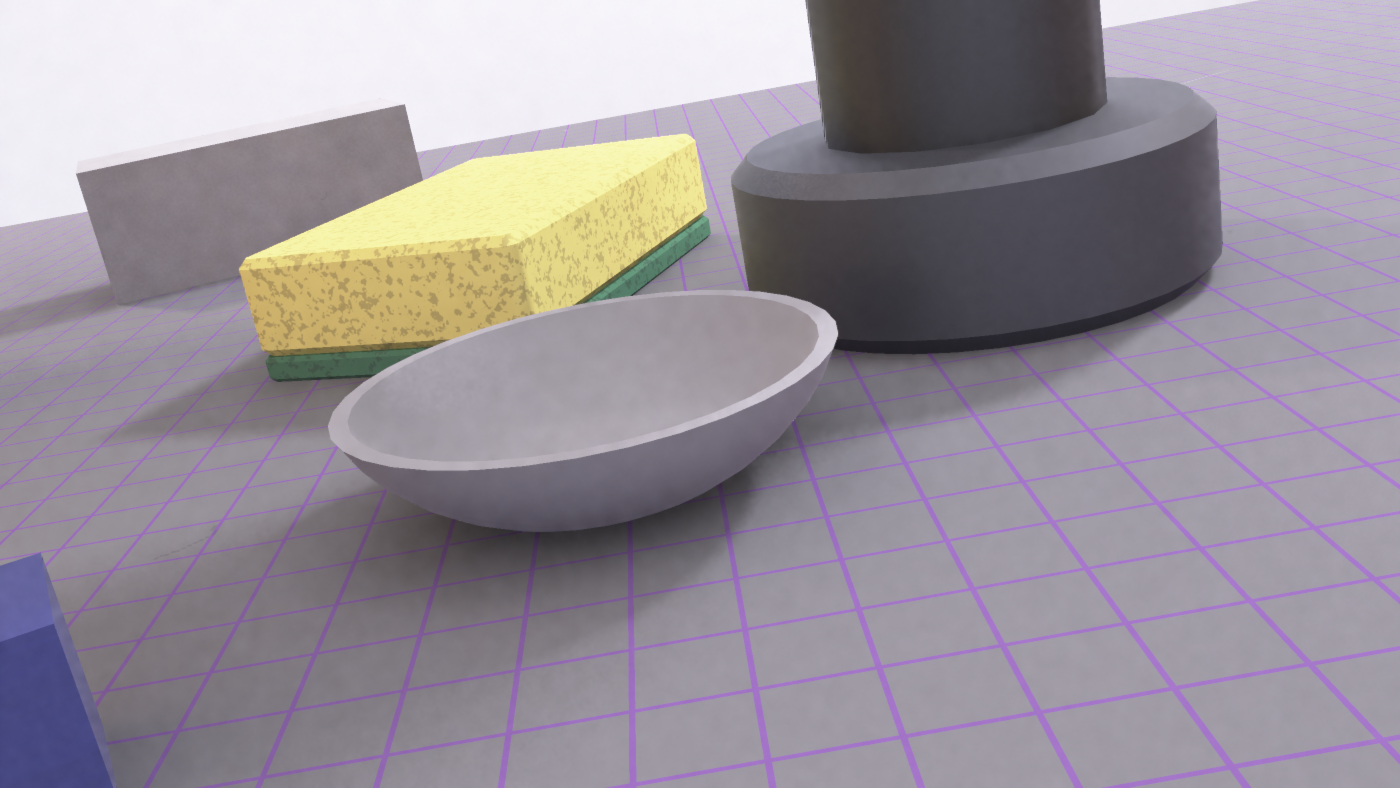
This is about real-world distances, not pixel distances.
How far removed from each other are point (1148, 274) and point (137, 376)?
0.243 meters

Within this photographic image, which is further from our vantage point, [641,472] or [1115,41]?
[1115,41]

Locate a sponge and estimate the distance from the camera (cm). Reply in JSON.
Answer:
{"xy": [474, 254], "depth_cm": 28.6}

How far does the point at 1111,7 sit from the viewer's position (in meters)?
3.227

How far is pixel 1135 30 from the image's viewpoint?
652 millimetres

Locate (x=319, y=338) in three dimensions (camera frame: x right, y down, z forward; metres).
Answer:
(-0.085, -0.012, 0.308)

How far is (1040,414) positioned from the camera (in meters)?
0.220

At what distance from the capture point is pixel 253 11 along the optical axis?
300.9 cm

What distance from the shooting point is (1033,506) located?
0.620 ft

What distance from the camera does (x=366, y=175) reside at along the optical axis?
0.460 m

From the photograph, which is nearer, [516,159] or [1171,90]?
[1171,90]

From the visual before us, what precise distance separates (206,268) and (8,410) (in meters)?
0.120

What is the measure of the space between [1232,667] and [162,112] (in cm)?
322.9

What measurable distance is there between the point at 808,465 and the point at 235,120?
10.200 ft

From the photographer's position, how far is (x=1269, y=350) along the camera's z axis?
229 millimetres

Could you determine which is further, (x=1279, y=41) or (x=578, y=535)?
(x=1279, y=41)

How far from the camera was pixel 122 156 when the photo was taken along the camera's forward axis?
454 millimetres

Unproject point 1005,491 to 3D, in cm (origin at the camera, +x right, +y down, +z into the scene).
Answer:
(4.3, 1.4, 19.5)
